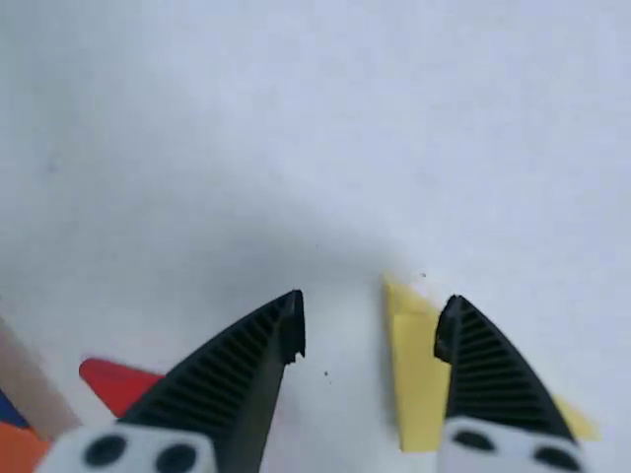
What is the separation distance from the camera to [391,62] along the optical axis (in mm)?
115

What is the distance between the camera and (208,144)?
4.99 inches

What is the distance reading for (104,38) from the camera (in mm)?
116

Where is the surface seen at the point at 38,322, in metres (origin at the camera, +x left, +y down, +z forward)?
(0.100, 0.030, 0.156)

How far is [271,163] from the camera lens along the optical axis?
128mm

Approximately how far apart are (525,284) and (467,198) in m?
0.035

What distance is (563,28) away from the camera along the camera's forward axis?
110 mm

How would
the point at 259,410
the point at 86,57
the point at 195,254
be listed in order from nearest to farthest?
the point at 259,410, the point at 86,57, the point at 195,254

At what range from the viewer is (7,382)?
157 millimetres

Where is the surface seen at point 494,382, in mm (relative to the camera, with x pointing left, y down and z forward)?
(-34, 29, 89)

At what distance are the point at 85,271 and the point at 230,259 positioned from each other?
1.92 inches

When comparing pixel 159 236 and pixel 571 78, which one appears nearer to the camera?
pixel 571 78

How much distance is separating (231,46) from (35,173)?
7.1 centimetres

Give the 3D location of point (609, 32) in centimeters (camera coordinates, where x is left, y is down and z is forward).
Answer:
(-7.0, -5.1, 11.0)

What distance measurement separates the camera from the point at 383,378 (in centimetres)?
15.8

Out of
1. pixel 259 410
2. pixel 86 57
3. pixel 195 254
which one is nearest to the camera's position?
pixel 259 410

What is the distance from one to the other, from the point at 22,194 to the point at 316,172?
0.298 ft

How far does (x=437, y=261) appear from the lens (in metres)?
0.138

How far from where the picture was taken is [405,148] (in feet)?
0.408

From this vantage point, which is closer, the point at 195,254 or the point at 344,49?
the point at 344,49

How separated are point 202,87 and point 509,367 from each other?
0.334ft

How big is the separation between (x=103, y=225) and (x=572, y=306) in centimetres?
15.0

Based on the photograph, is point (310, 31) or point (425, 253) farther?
point (425, 253)
